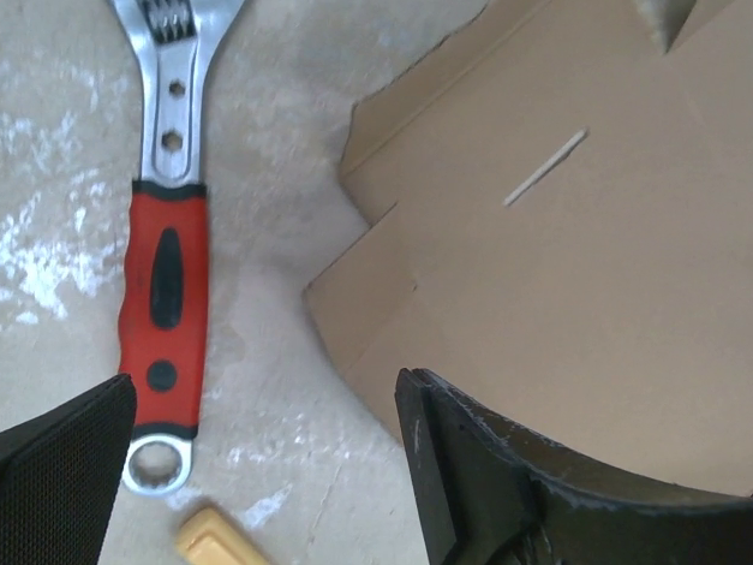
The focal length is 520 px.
Q: Is the statement 'the red-handled wrench near (175,29) is to the right of the gripper, as the camera sees it' true or false?
A: False.
Q: Once the photo is flipped top to bottom, which side of the frame holds the cardboard near (596,303), left or right?
A: Right.
